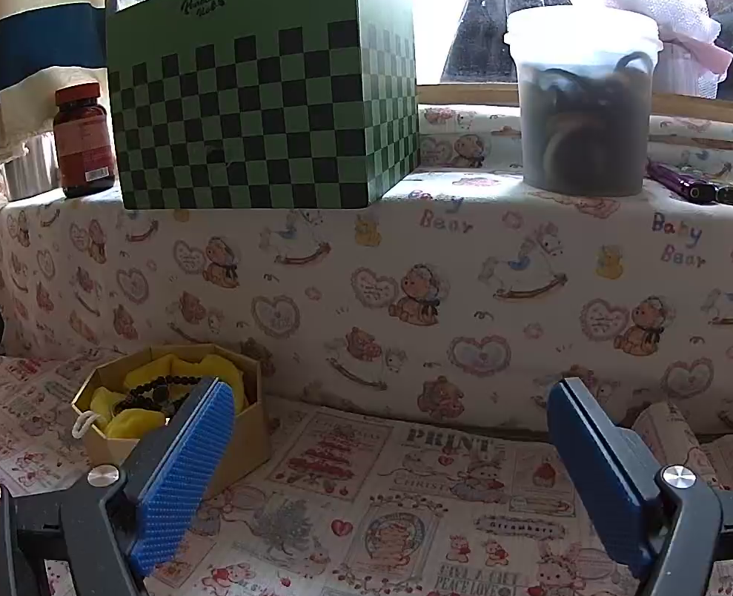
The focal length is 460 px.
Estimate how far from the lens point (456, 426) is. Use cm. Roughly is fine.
29

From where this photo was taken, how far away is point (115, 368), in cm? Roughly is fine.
28

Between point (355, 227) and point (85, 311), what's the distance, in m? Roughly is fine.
0.29

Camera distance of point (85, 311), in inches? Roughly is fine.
15

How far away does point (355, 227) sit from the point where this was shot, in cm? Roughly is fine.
25

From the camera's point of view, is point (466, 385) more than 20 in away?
Nope

